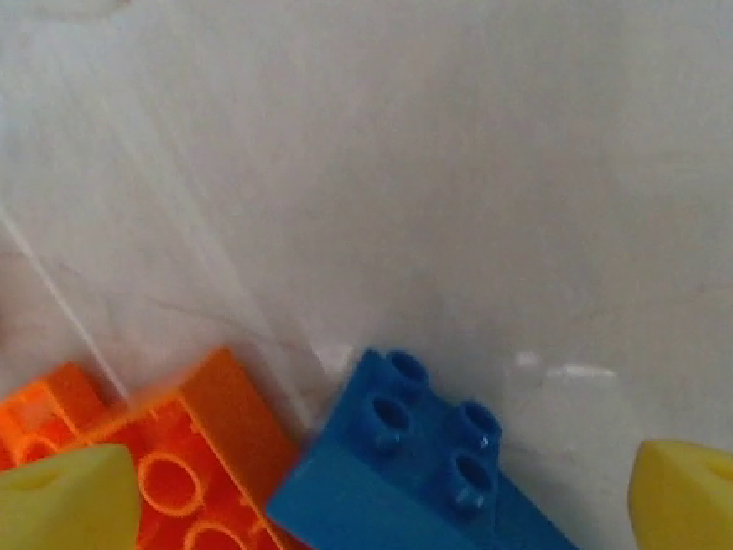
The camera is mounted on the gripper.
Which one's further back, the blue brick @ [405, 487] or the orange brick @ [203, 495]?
The orange brick
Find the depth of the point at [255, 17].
Approx. 11.3 cm
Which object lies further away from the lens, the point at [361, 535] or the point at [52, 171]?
The point at [52, 171]
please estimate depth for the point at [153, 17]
Approx. 11.7 cm
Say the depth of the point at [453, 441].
Approx. 11.9 cm
